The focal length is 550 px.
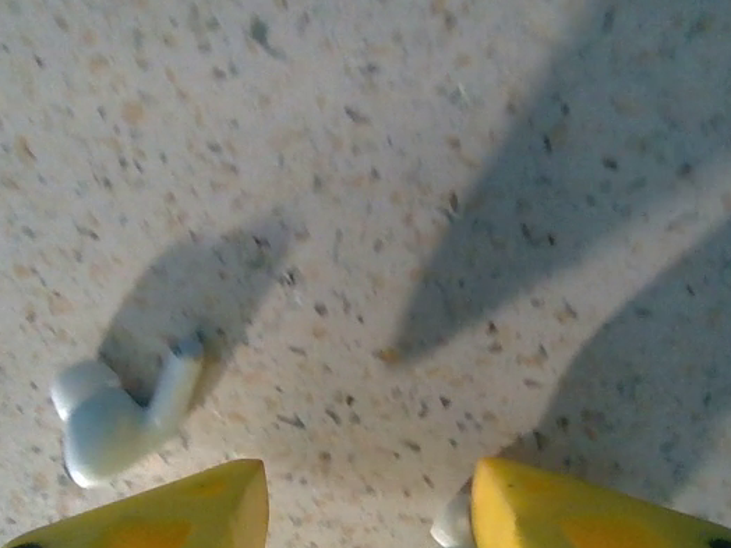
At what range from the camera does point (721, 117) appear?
8.0 centimetres

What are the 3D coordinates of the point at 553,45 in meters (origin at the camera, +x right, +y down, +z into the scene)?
(0.028, -0.034, 0.082)

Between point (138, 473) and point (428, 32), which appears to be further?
point (138, 473)

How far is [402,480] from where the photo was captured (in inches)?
3.91

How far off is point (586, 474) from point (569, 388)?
16mm

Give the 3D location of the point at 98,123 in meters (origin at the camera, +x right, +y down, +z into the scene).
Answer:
(-0.048, -0.027, 0.098)

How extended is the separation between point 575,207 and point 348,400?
5.1 cm

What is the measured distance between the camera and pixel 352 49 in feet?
0.287

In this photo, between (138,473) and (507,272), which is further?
(138,473)

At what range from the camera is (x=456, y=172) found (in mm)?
88

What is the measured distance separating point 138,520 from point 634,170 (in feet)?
0.282

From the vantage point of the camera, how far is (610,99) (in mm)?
82

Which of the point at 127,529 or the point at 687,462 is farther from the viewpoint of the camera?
the point at 687,462

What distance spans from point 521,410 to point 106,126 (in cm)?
8.9

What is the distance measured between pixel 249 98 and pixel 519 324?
59 mm

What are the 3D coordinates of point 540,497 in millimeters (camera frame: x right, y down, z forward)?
(24, 31, 74)

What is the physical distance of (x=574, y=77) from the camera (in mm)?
82

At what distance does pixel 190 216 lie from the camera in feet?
0.321

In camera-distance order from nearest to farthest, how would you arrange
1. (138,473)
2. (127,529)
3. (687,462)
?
(127,529) < (687,462) < (138,473)

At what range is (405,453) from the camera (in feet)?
0.322

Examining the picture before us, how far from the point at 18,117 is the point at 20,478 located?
0.076 metres

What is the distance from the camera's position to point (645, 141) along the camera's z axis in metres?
0.082

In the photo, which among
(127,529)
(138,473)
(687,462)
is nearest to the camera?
(127,529)
